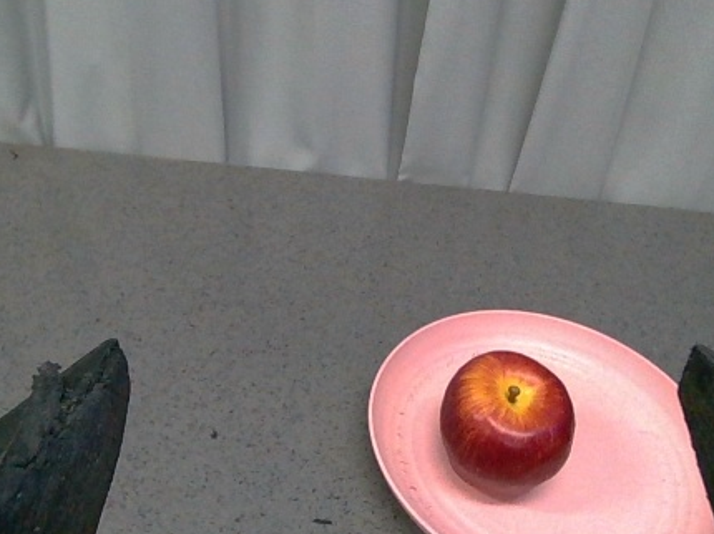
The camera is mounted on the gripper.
1. If you pull the apple toward the centre of the photo, on which side of it are you, right or left?
left
2. For someone facing the lens head-on, which arm, right or left, could reach the plate at (616, 531) without crossing their body?
left
